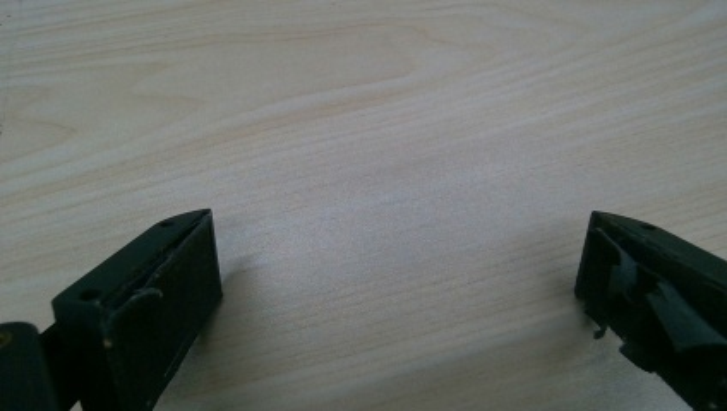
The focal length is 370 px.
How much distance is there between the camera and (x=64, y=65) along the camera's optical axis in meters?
0.136

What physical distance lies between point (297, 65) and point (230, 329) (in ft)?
0.301

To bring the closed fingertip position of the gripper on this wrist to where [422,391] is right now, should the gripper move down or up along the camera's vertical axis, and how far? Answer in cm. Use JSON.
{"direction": "down", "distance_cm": 3.7}

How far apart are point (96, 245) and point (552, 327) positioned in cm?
12.7

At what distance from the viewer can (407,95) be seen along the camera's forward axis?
127 millimetres

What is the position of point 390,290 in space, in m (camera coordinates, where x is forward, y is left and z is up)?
(0.099, -0.007, -0.022)

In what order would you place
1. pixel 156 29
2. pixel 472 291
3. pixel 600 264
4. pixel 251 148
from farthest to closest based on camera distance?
pixel 156 29 → pixel 251 148 → pixel 472 291 → pixel 600 264

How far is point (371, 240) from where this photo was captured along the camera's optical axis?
0.344ft

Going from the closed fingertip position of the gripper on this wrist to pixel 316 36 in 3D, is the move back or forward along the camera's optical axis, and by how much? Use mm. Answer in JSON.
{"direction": "forward", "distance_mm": 27}

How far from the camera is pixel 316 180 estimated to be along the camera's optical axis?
0.113 metres

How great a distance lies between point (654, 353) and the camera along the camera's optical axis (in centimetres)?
6.6

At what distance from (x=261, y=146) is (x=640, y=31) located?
146 millimetres

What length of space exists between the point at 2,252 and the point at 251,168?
7.4 cm

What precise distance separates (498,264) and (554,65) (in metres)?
0.080

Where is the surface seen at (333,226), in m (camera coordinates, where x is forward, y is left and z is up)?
(0.107, 0.009, -0.006)

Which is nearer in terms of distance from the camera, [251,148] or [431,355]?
[431,355]

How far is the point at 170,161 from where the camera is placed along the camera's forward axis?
117 mm

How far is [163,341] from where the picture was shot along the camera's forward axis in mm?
67

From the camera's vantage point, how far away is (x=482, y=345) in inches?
3.65

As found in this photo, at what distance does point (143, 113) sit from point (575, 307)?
146mm

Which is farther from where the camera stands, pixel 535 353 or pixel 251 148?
pixel 251 148

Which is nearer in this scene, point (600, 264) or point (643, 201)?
point (600, 264)

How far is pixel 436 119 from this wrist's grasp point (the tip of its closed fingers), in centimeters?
4.0

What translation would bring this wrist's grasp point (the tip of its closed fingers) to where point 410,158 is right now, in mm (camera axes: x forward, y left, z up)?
(3, -5, 22)

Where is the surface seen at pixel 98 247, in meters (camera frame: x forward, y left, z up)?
(0.106, 0.076, -0.012)

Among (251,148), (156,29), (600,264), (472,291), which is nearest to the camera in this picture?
(600,264)

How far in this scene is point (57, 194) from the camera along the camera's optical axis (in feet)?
0.372
